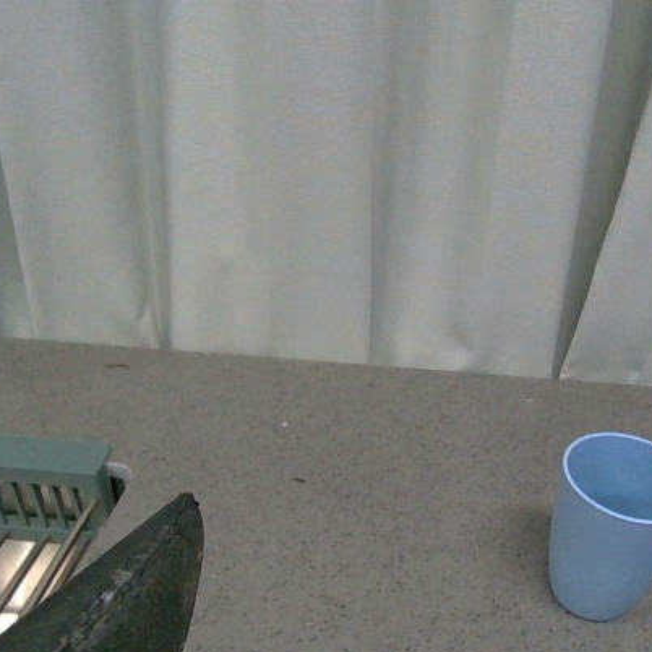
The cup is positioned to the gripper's right.
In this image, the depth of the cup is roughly 35.2 centimetres.
